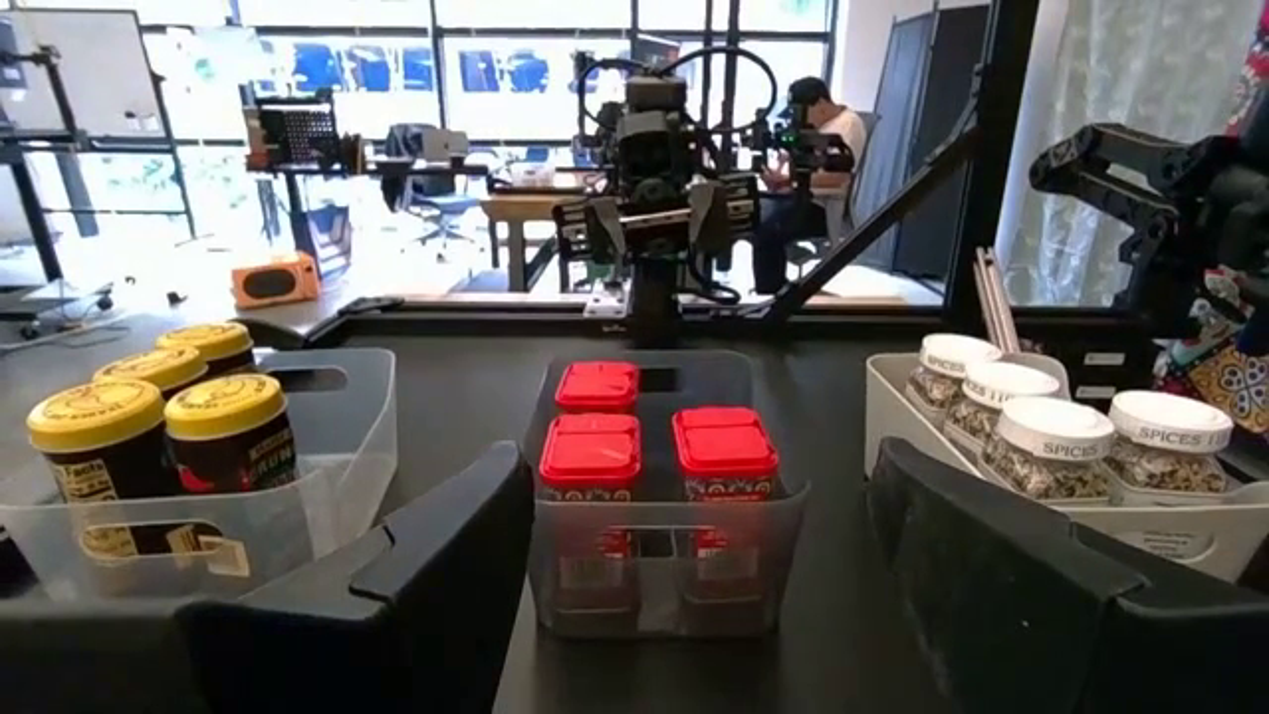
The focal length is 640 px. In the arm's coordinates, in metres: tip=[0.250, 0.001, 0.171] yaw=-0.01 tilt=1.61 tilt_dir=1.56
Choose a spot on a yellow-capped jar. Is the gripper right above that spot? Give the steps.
Yellow-capped jar: at (230, 437)
Going straight down, the gripper lands: below the image
Gap right in the image: about -0.207 m
Gap up in the image: about 0.180 m
Image right, in the arm's axes = (cos(yaw), sin(yaw)) = (cos(-0.01), sin(-0.01)) = (1.000, -0.010)
Image up, in the arm's axes = (-sin(yaw), cos(yaw)) = (0.010, 1.000)
Move = gap right * image right + gap up * image up = -0.207 * (1.000, -0.010) + 0.180 * (0.010, 1.000) = (-0.205, 0.182) m
New position = tip + move = (0.250, 0.001) + (-0.205, 0.182) = (0.045, 0.183) m
Length of the move = sqrt((-0.205)^2 + 0.182^2) = 0.274 m
Lined up (within 0.02 m)? 0.274 >= 0.02, so no
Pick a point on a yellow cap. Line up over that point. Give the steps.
Yellow cap: at (94, 415)
Going straight down, the gripper lands: below the image
Gap right in the image: about -0.268 m
Gap up in the image: about 0.177 m
Image right, in the arm's axes = (cos(yaw), sin(yaw)) = (cos(-0.01), sin(-0.01)) = (1.000, -0.010)
Image up, in the arm's axes = (-sin(yaw), cos(yaw)) = (0.010, 1.000)
Move = gap right * image right + gap up * image up = -0.268 * (1.000, -0.010) + 0.177 * (0.010, 1.000) = (-0.266, 0.180) m
New position = tip + move = (0.250, 0.001) + (-0.266, 0.180) = (-0.016, 0.181) m
Length of the move = sqrt((-0.266)^2 + 0.180^2) = 0.321 m
Lined up to begin with (within 0.02 m)? 0.321 >= 0.02, so no
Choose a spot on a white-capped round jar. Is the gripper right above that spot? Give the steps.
White-capped round jar: at (948, 350)
Going straight down, the gripper lands: below the image
Gap right in the image: about 0.180 m
Gap up in the image: about 0.283 m
Image right, in the arm's axes = (cos(yaw), sin(yaw)) = (cos(-0.01), sin(-0.01)) = (1.000, -0.010)
Image up, in the arm's axes = (-sin(yaw), cos(yaw)) = (0.010, 1.000)
Move = gap right * image right + gap up * image up = 0.180 * (1.000, -0.010) + 0.283 * (0.010, 1.000) = (0.183, 0.281) m
New position = tip + move = (0.250, 0.001) + (0.183, 0.281) = (0.433, 0.282) m
Length of the move = sqrt(0.183^2 + 0.281^2) = 0.335 m
Lined up (within 0.02 m)? 0.335 >= 0.02, so no
